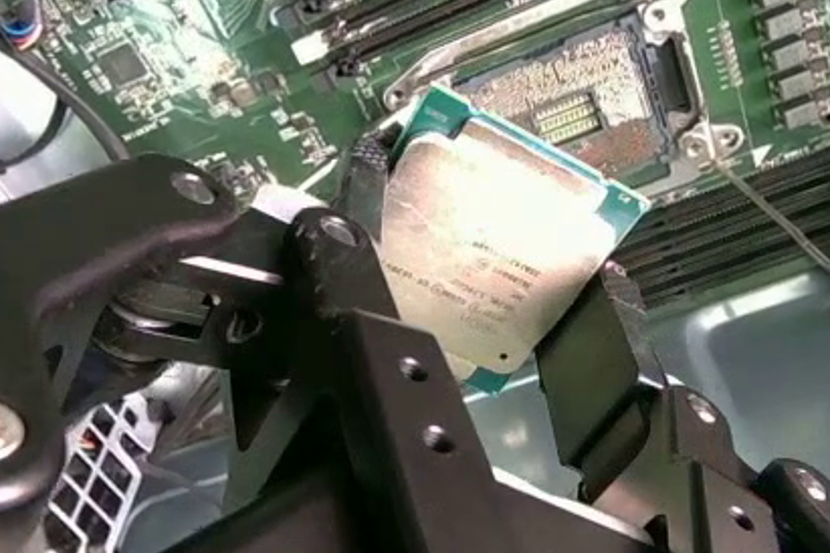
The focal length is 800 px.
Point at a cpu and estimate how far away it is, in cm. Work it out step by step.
Pixel: (499, 237)
Endpoints: (366, 139), (571, 303)
Apparent size = sqrt((571 - 366)^2 + (303 - 139)^2) = 263 px
Real size ≈ 4.9 cm
Depth = focal length * real size / apparent size = 800 * 4.9 / 263 = 14.9 cm
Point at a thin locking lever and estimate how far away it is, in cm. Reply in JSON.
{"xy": [810, 249], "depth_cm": 27.8}
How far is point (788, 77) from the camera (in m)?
0.246
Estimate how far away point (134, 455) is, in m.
0.325
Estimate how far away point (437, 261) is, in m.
0.149
